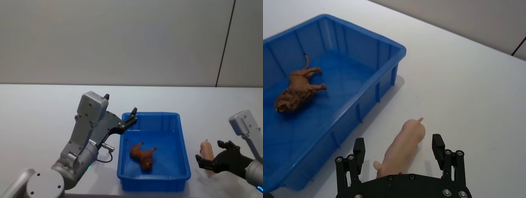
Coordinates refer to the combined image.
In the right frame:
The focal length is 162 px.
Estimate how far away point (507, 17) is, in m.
0.38
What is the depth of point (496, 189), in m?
0.21
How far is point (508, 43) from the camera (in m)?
0.41
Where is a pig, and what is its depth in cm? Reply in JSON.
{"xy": [404, 146], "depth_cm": 17.9}
